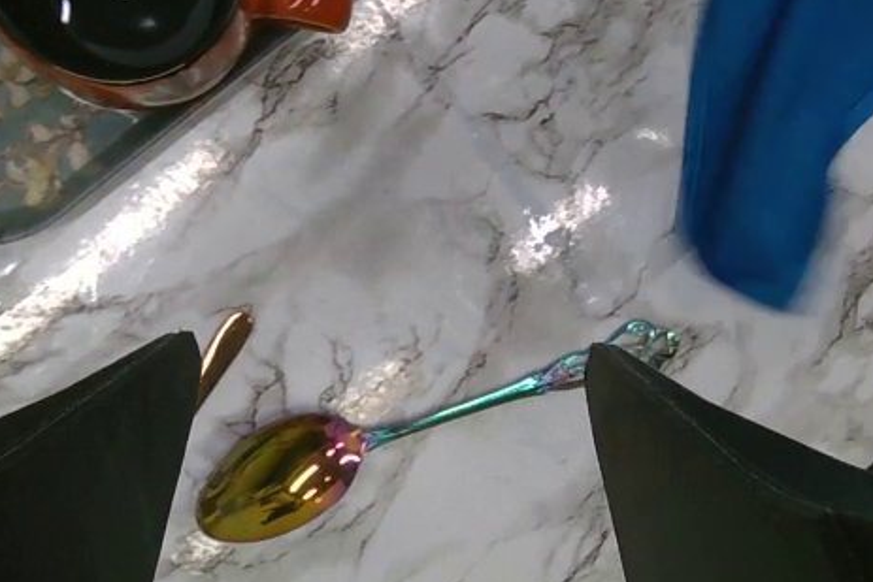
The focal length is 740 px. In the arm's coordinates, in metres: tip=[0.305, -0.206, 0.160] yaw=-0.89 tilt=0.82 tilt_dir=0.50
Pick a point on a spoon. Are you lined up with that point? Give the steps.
Spoon: at (287, 471)
Going straight down, the gripper lands at: (334, 291)
Gap right in the image ≈ -0.020 m
Gap up in the image ≈ -0.063 m
Image right, in the arm's axes = (cos(yaw), sin(yaw)) = (cos(-0.89), sin(-0.89)) = (0.629, -0.777)
Image up, in the arm's axes = (-sin(yaw), cos(yaw)) = (0.777, 0.629)
Move = gap right · image right + gap up · image up = -0.020 · (0.629, -0.777) + (-0.063) · (0.777, 0.629) = (-0.062, -0.024) m
Target = tip + move = (0.305, -0.206) + (-0.062, -0.024) = (0.243, -0.230) m
Length of the move = √((-0.062)² + (-0.024)²) = 0.066 m
Lined up (within 0.02 m)? 0.066 ≥ 0.02, so no
